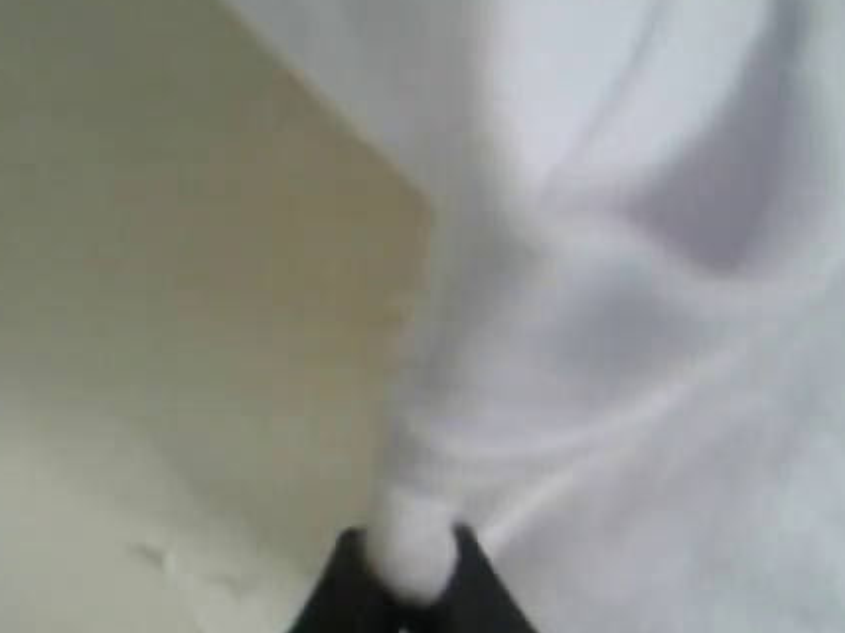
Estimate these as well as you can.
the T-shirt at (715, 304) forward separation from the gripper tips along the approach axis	3 cm
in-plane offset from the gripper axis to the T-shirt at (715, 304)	Right by 4 cm, up by 3 cm
